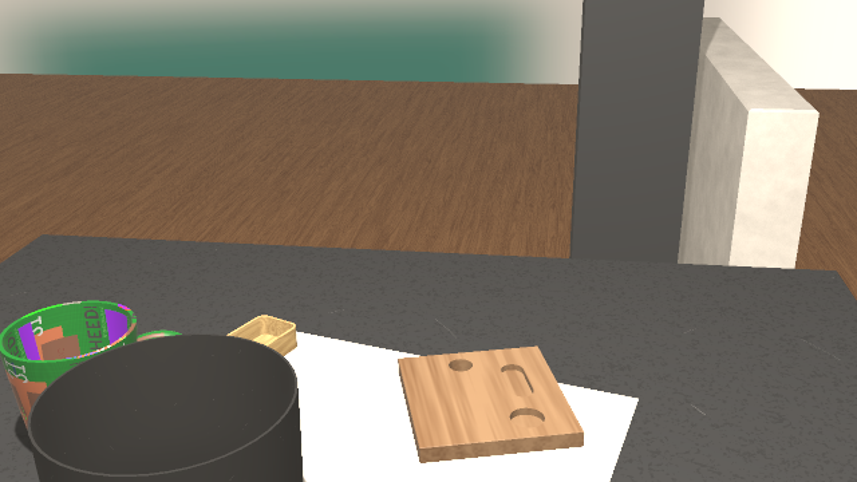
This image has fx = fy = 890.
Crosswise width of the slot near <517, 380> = 1.7cm
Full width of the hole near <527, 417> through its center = 2.4cm
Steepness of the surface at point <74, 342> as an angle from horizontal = 84 degrees
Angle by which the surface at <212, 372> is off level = 89 degrees
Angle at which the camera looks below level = 22 degrees
